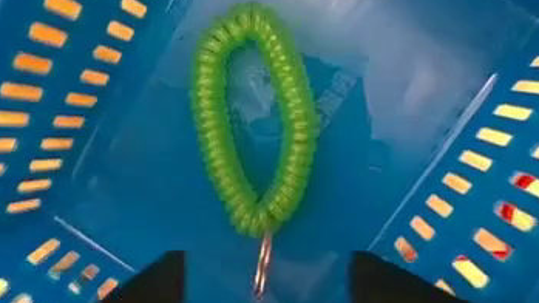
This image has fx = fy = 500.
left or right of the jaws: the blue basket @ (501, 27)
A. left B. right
B
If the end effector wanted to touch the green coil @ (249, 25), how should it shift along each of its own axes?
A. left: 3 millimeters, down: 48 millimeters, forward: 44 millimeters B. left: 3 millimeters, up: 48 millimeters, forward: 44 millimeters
B
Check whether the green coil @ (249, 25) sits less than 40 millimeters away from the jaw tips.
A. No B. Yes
A
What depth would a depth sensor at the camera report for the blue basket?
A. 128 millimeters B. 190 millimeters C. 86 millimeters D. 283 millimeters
A
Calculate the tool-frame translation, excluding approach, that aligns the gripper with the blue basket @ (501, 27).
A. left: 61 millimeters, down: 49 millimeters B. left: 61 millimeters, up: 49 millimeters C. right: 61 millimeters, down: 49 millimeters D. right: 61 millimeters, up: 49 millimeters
D
